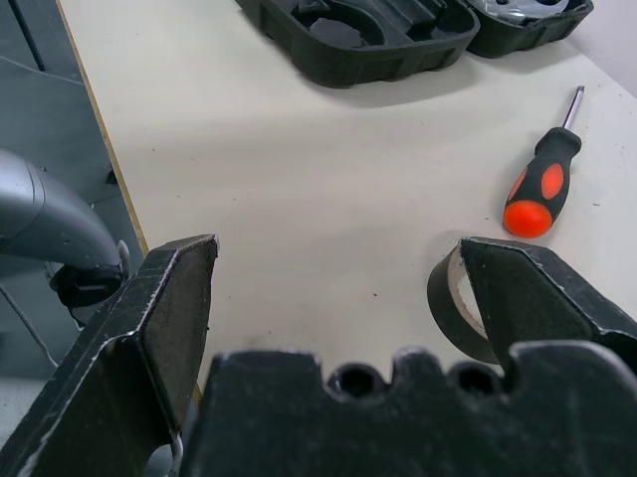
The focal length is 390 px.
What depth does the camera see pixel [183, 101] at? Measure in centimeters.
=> 20.1 cm
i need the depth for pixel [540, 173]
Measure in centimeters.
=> 21.3 cm
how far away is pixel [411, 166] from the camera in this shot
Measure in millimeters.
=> 214 mm
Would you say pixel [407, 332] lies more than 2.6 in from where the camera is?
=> yes
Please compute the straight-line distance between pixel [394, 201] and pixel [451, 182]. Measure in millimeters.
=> 41 mm
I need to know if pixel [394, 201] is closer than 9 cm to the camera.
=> no
